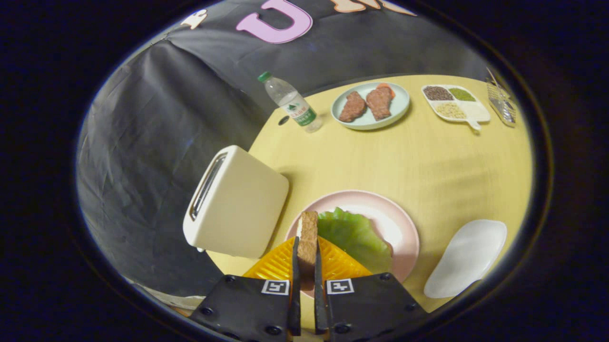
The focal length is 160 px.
The range from the camera to the point at (x=244, y=192) is 25.5 cm.
From the viewpoint, the point at (x=183, y=182) is farther than the point at (x=423, y=103) by approximately 29.8 cm.
Along the camera's viewing axis, the point at (x=417, y=257) is 13.0 cm out.
The depth of the point at (x=289, y=264) is 9.2 cm.
By my estimate, the point at (x=343, y=202) is 24.2 cm from the camera.
The estimated depth of the point at (x=212, y=239) from the camera is 20.5 cm.
As the crow flies, the point at (x=289, y=264) to the point at (x=183, y=182) is 72.6 cm.
The vector from the point at (x=212, y=239) to the point at (x=244, y=192) has a length of 11.5 cm.
